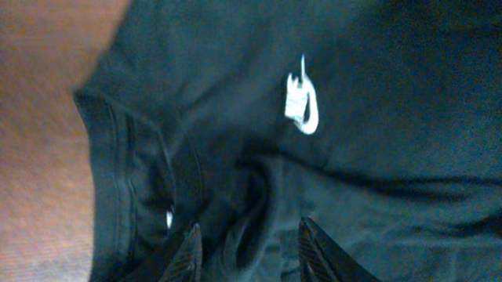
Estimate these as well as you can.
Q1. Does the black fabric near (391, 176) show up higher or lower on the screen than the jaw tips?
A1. The black fabric near (391, 176) is higher in the photo.

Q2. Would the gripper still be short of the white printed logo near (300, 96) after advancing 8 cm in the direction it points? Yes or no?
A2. Yes

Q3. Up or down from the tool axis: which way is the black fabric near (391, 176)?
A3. To aim directly at the black fabric near (391, 176), the end effector must shift, in its own frame, down.

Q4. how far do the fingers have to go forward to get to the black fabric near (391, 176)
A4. The along-axis distance from the fingertips to the black fabric near (391, 176) works out to 8.3 cm.

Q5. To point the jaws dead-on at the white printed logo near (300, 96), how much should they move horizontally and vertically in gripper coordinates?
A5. The sideways and vertical offset from the gripper's axis to the white printed logo near (300, 96) is 3.5 cm to the right and 2.2 cm up.

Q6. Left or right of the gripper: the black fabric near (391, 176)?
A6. Relative to my fingers, the black fabric near (391, 176) is on my right.

